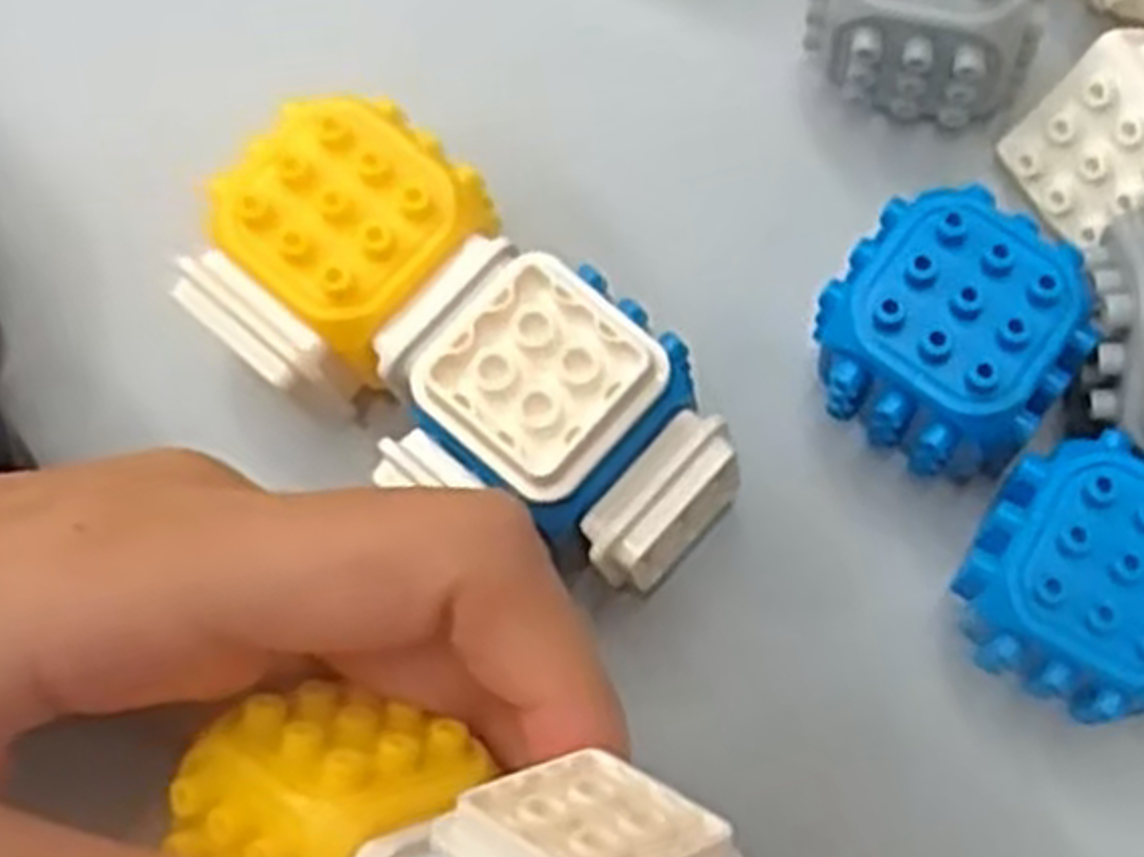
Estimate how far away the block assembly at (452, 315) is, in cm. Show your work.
Edges: (226, 164), (693, 548)
Real span: about 9.1 cm
Apparent span = sqrt((693 - 226)^2 + (548 - 164)^2) = 605 px
Focal length: about 1450 px
Distance = focal length * real span / apparent span = 1450 * 9.1 / 605 = 21.8 cm
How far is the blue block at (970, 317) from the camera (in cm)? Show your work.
Edges: (1030, 217), (867, 442)
Real span: about 4.3 cm
Apparent span = sqrt((1030 - 867)^2 + (442 - 217)^2) = 278 px
Distance = focal length * real span / apparent span = 1450 * 4.3 / 278 = 22.4 cm
